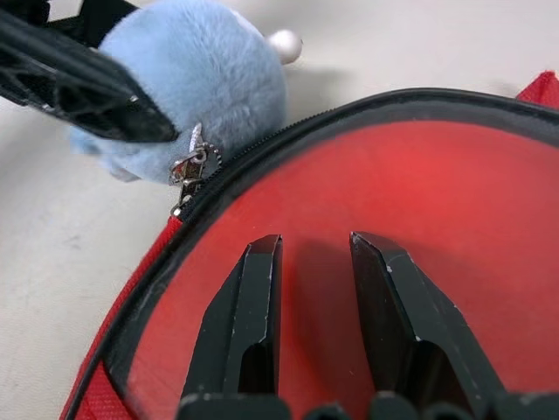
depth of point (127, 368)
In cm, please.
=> 10.3 centimeters
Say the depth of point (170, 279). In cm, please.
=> 11.2 centimeters
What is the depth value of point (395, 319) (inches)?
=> 2.7 inches
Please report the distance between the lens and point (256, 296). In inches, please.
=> 2.7 inches
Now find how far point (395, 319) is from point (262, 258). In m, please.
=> 0.031 meters
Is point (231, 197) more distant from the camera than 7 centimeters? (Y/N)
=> Y
